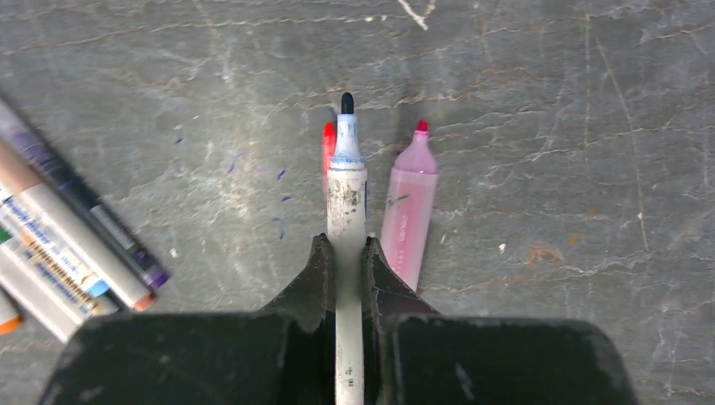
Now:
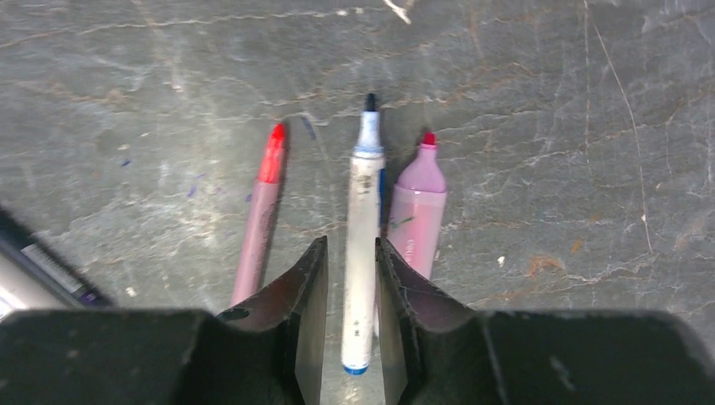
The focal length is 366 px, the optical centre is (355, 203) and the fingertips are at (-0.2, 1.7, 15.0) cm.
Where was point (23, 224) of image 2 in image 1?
[91, 189]
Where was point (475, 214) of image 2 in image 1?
[479, 203]
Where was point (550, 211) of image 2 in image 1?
[549, 204]
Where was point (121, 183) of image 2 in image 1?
[174, 158]
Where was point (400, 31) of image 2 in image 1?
[419, 36]
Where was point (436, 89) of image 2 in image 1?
[448, 87]
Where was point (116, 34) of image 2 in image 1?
[180, 32]
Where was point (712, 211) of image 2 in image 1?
[707, 213]
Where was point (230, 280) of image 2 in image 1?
[258, 249]
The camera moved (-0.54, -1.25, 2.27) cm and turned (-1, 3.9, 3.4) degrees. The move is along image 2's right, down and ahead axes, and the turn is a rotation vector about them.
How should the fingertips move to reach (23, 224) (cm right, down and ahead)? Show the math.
Same point in image 1: (91, 189)
Lens distortion: small
Without the rotation = (91, 189) rotated by (1, -3.9, -3.4) degrees = (50, 199)
Shift in x = 50 - 23 = 27 px
Pixels from centre = 50 - 355 = -305 px
Depth = (focal length × move right - pixels from centre × move ahead) / shift = (366 × (-0.54) - (-305) × 2.27) / 27 = (-197.64 - (-692.35)) / 27 = 494.71 / 27 = 18.3 cm
Right of the camera ≈ -16.8 cm
Down from the camera ≈ 1.1 cm
Offset = (right, down, depth) - fingertips = (-16.8, 1.1, 18.3) - (-0.2, 1.7, 15.0) = (-16.6, -0.6, 3.3) cm
Between the fingers? no
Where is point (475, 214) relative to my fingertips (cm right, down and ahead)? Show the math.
Same point in image 1: (479, 203)
Lens distortion: small
Without the rotation = (479, 203) rotated by (1, -3.9, -3.4) degrees = (451, 190)
Shift in x = 451 - 475 = -24 px
Pixels from centre = 451 - 355 = 96 px
Depth = (focal length × move right - pixels from centre × move ahead) / shift = (366 × (-0.54) - 96 × 2.27) / (-24) = (-197.64 - 217.92) / (-24) = -415.56 / (-24) = 17.3 cm
Right of the camera = (x - centre x) × depth / focal length = (475 - 355) × 17.3 / 366 = 5.7 cm
Down from the camera = (y - centre y) × depth / focal length = (214 - 203) × 17.3 / 366 = 0.5 cm
Offset = (right, down, depth) - fingertips = (5.7, 0.5, 17.3) - (-0.2, 1.7, 15.0) = (5.9, -1.2, 2.3) cm
Between the fingers? no
